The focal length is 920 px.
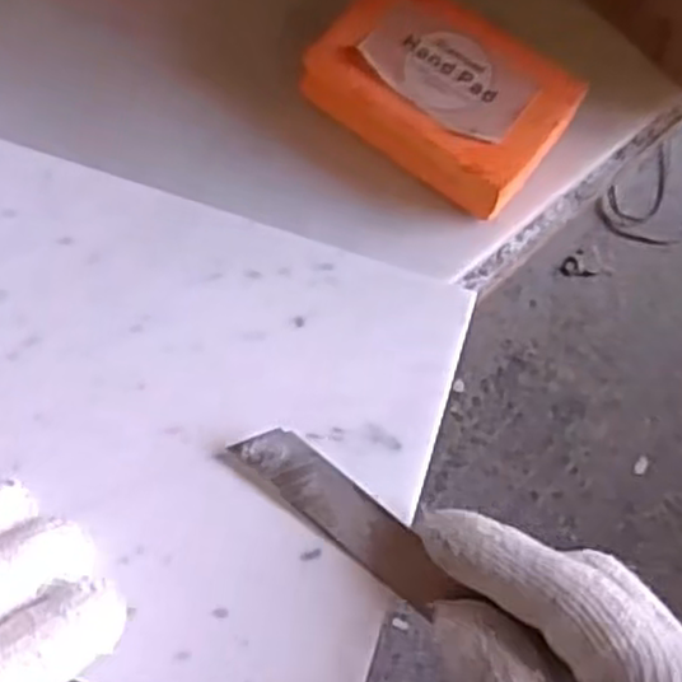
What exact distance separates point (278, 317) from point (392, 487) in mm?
65

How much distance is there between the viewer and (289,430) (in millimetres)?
290

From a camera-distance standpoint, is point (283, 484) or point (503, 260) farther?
point (503, 260)

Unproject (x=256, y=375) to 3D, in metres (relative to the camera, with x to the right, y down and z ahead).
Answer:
(-0.027, 0.011, 0.292)

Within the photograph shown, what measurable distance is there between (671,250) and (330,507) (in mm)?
1109

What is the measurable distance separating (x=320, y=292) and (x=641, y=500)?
3.175 ft

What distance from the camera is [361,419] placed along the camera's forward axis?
293 mm

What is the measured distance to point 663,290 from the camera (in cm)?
125.5

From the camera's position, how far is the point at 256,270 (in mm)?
302

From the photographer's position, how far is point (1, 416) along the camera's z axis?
28.3 centimetres

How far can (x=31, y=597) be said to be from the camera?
247mm

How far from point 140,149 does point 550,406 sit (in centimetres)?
91.8

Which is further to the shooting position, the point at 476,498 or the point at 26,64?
the point at 476,498

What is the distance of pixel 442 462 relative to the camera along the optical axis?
1.183m

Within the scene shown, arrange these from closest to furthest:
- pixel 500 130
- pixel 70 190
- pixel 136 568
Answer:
pixel 136 568, pixel 70 190, pixel 500 130

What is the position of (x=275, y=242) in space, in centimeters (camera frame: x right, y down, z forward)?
(-2.2, -3.3, 30.5)

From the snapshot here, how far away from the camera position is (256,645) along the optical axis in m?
0.273

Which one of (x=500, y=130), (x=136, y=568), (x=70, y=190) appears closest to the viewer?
(x=136, y=568)

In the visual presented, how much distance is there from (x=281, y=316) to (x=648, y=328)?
102.7 cm

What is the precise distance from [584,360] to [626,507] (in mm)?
188

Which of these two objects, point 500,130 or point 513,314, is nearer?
point 500,130

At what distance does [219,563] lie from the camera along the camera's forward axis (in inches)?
10.91

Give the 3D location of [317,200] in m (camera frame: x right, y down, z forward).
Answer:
(-0.009, -0.055, 0.360)
